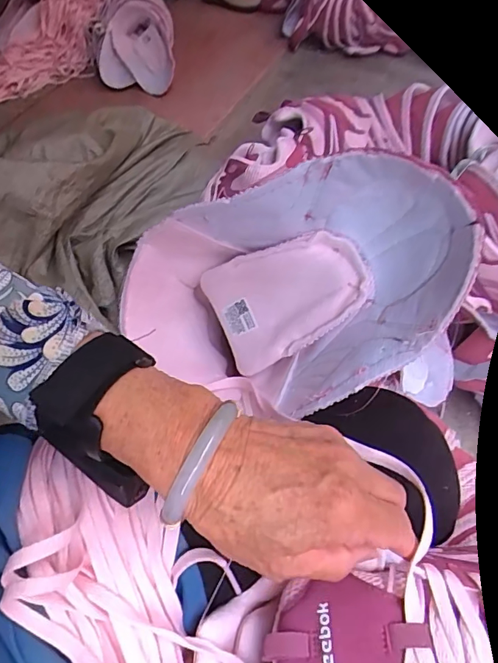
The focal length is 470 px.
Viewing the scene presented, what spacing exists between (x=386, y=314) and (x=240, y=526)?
0.142m

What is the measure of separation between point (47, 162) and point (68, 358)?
22.30 inches

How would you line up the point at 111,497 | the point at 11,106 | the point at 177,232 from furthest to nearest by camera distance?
the point at 11,106 > the point at 177,232 > the point at 111,497

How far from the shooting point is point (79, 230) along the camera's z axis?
0.770m

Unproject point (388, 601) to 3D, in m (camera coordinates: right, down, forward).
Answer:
(0.068, 0.132, 0.233)

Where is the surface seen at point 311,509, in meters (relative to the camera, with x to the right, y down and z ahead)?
(0.027, 0.076, 0.204)

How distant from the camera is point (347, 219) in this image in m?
0.271

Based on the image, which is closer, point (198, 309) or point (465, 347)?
point (198, 309)

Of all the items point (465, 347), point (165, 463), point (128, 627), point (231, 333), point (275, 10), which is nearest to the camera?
point (165, 463)

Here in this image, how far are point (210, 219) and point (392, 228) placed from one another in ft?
0.361

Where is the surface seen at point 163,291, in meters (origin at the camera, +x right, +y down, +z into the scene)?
(-0.067, -0.031, 0.373)

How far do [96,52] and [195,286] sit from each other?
4.150ft

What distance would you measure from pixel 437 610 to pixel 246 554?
0.099 metres

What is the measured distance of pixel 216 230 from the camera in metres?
0.313

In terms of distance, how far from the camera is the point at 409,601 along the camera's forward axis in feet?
0.757

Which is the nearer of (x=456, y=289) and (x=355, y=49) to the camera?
(x=456, y=289)

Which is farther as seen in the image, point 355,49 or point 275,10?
point 275,10

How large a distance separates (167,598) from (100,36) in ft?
4.769

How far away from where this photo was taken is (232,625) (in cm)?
26.9

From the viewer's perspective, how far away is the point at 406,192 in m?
0.245

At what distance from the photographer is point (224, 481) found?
0.690 ft

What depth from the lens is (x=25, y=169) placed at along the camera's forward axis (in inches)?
25.83

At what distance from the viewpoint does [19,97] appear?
1.300 meters
